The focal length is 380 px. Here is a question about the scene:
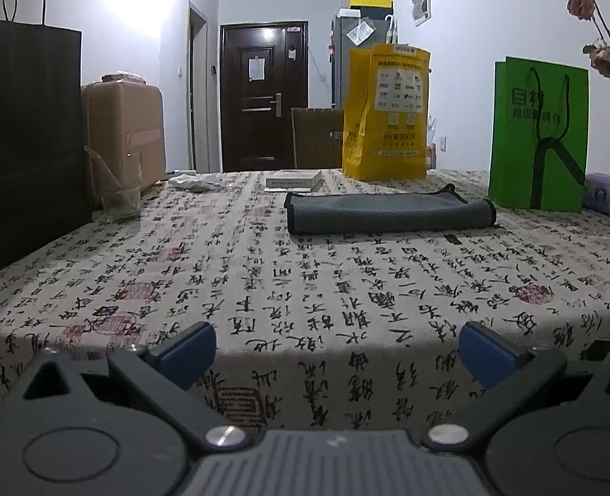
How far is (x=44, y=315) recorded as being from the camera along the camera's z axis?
289 millimetres

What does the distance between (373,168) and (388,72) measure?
0.713ft

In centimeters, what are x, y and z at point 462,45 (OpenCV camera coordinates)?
(83.0, -108.8, 171.3)

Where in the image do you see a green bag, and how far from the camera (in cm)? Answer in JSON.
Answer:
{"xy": [537, 131], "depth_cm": 54.5}

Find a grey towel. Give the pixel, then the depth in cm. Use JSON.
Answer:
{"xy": [389, 214], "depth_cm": 48.6}

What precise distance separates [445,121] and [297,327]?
84.43 inches

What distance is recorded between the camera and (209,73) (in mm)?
4299

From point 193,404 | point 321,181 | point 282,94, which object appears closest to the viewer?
point 193,404

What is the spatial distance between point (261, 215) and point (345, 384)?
36.3cm

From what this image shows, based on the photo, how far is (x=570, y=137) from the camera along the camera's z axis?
0.531 m

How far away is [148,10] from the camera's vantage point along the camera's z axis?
8.154ft

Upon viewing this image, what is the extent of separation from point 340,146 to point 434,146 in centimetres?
107.0

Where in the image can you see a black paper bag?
[4,141]

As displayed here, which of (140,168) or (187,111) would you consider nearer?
(140,168)

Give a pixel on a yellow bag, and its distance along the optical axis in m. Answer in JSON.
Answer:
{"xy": [387, 111], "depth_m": 0.765}

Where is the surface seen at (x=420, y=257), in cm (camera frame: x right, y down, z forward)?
(12.6, 1.1, 40.5)

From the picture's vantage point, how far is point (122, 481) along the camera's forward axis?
4.6 centimetres

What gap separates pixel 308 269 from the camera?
383mm

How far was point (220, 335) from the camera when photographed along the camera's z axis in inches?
10.78

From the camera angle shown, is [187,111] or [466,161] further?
[187,111]

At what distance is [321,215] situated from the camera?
47.8cm

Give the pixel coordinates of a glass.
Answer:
(119, 195)
